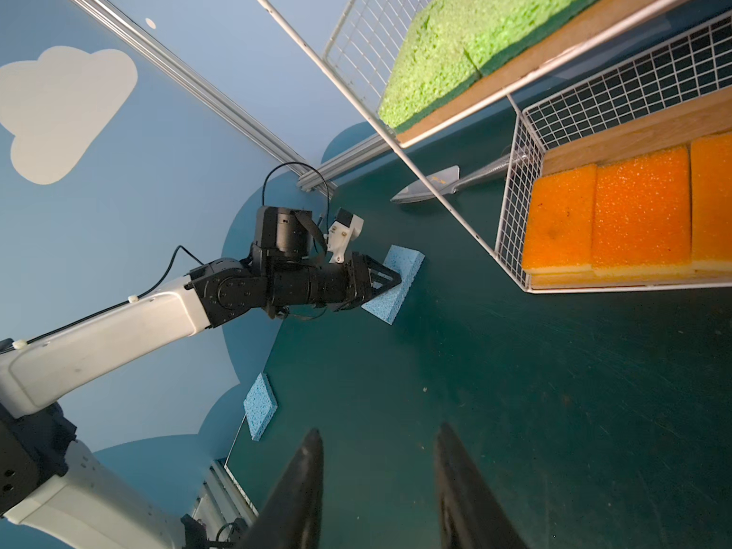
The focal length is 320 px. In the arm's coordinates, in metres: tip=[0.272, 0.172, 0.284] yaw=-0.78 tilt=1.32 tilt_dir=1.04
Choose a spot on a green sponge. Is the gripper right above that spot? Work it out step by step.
Green sponge: at (466, 36)
Spot straight below the gripper: (622, 519)
Gap right in the image: about 0.077 m, ignoring height (the point only appears left of the landing spot because of the viewpoint)
Gap up in the image: about 0.173 m
Image right, in the arm's axes = (cos(yaw), sin(yaw)) = (cos(-0.78), sin(-0.78)) = (0.711, -0.703)
Image up, in the arm's axes = (-sin(yaw), cos(yaw)) = (0.703, 0.711)
Move = gap right * image right + gap up * image up = 0.077 * (0.711, -0.703) + 0.173 * (0.703, 0.711) = (0.176, 0.069) m
New position = tip + move = (0.272, 0.172) + (0.176, 0.069) = (0.448, 0.241) m
Length of the move = sqrt(0.176^2 + 0.069^2) = 0.189 m
Lined up (within 0.02 m)? 0.189 >= 0.02, so no
